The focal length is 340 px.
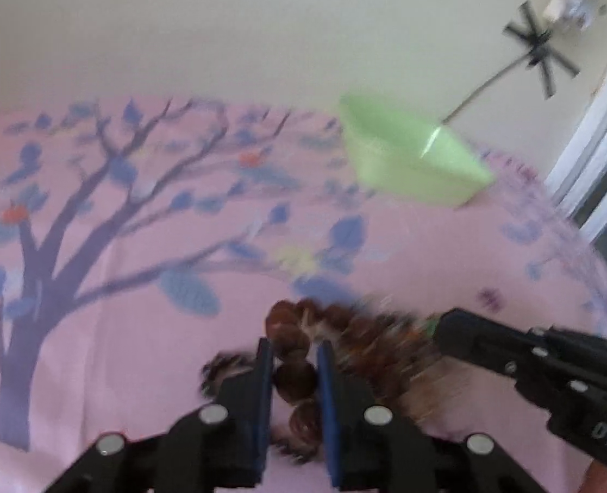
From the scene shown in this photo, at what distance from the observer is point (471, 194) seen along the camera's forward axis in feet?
1.112

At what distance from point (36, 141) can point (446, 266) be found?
446 mm

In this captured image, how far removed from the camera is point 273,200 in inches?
11.02

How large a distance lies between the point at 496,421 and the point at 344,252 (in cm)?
16.8

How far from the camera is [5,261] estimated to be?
164 millimetres

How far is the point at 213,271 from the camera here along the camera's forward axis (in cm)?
20.8

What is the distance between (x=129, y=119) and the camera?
339 mm

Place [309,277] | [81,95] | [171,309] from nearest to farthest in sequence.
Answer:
[171,309] < [309,277] < [81,95]

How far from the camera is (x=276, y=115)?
0.420 metres

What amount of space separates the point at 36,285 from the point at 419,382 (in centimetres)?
25.0

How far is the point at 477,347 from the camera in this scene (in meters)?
0.125

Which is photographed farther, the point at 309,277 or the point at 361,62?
the point at 361,62

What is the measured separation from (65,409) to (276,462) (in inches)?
4.29

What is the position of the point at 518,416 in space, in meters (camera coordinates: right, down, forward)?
(0.156, 0.117, 0.181)

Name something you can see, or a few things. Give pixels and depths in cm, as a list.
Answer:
- green tray [413,164]: 30.1 cm

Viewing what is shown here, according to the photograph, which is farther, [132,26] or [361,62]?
[361,62]

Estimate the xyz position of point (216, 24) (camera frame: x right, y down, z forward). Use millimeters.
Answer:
(-98, -263, 322)

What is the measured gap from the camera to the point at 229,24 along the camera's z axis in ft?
1.067
